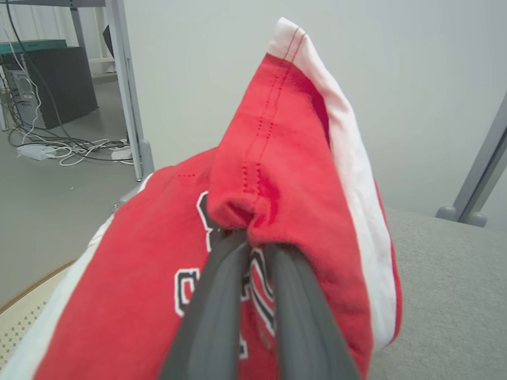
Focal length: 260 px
Along the camera's viewing axis, the computer tower is 5 feet out.
